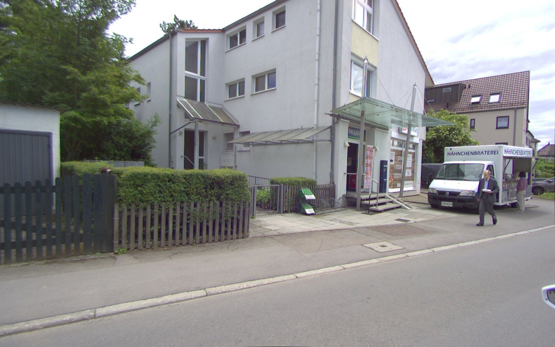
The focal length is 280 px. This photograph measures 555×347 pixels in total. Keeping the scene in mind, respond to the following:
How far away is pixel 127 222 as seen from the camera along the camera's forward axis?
5119 millimetres

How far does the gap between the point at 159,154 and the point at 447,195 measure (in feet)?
46.1

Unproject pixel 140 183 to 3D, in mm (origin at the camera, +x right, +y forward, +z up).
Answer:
(-2557, 5209, -134)

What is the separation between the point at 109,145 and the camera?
11455 mm

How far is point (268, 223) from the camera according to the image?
7.25 meters

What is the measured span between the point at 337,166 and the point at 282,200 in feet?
10.5

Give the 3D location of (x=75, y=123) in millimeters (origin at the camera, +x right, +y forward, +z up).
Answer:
(-6751, 9432, 1672)

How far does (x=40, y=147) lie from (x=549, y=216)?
17.2m

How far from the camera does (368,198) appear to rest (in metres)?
11.2

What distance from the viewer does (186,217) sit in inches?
217

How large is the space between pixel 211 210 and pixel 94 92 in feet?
23.5

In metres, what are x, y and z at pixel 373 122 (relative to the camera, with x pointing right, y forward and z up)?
(4.42, 13.34, 2.41)

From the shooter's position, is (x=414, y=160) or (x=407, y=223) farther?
(x=414, y=160)

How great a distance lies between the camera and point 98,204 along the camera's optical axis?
4.87 meters

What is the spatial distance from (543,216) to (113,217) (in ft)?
47.0

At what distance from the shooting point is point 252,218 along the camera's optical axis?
7.76 m

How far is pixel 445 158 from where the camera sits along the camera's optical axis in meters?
13.4

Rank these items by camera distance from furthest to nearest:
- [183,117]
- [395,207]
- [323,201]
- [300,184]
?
1. [183,117]
2. [395,207]
3. [323,201]
4. [300,184]

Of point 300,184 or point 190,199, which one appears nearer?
point 190,199

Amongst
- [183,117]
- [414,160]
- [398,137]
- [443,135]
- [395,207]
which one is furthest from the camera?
[443,135]

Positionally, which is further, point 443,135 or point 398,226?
point 443,135

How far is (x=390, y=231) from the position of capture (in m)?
7.23

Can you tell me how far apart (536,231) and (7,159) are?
1467 centimetres
